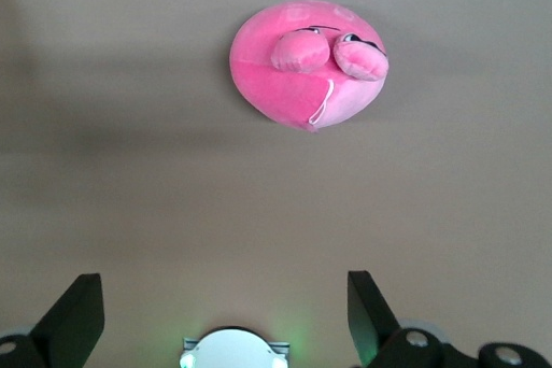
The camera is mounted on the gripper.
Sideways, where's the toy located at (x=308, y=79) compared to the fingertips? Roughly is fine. 7cm to the right.
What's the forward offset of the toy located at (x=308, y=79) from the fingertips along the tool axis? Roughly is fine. 28cm.
